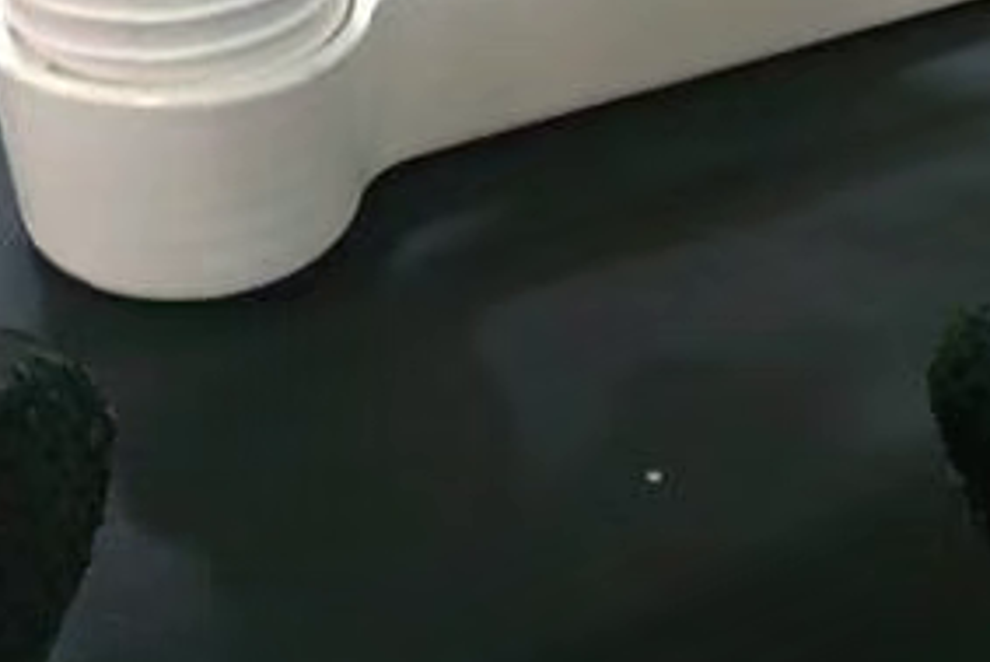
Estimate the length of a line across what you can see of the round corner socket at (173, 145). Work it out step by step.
True span ~ 5.5 cm
Endpoints: (4, 139), (374, 153)
Span in the image = sqrt((374 - 4)**2 + (153 - 139)**2) = 370 px
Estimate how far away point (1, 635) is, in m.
0.082
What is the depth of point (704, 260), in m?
0.217
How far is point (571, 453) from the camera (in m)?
0.186
